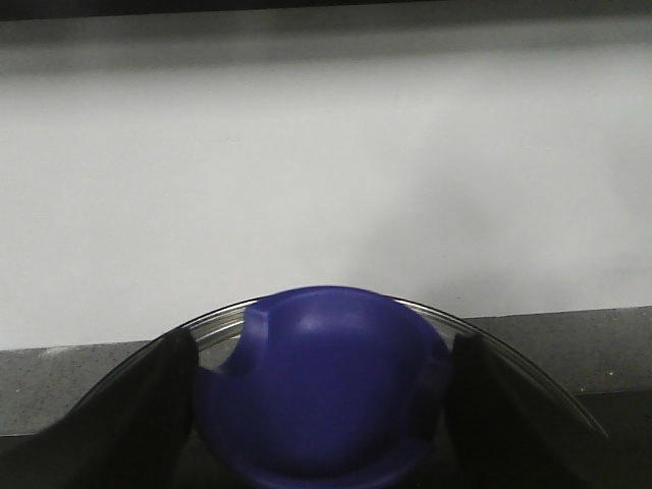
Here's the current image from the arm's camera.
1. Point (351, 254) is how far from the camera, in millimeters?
448 mm
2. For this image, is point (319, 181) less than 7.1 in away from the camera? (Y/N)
N
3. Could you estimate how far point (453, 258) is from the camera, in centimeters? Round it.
46 cm
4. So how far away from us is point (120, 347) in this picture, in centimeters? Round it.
48 cm
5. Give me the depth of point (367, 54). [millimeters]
357 mm
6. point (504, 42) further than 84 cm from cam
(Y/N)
N
